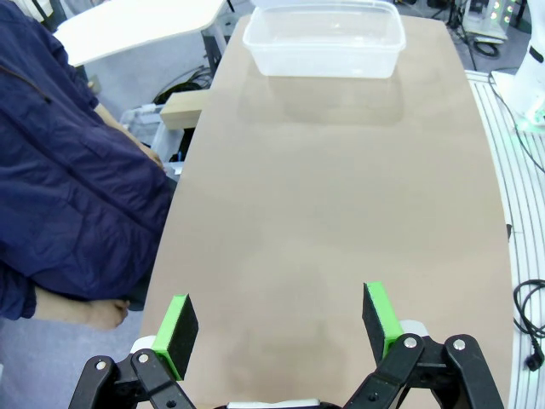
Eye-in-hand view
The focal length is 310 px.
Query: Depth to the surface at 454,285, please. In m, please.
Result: 0.407 m
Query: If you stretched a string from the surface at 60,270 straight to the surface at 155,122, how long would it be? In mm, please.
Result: 1642 mm
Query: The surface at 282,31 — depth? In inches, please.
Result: 27.4 in
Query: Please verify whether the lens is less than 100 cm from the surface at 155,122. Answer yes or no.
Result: no
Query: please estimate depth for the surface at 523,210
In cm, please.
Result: 55.7 cm
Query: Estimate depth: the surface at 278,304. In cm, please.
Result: 44.1 cm
